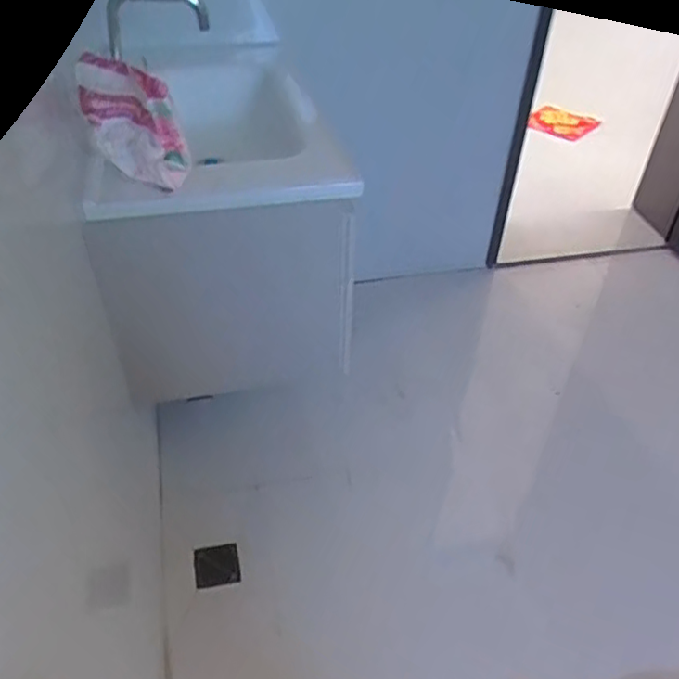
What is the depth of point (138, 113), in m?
1.042
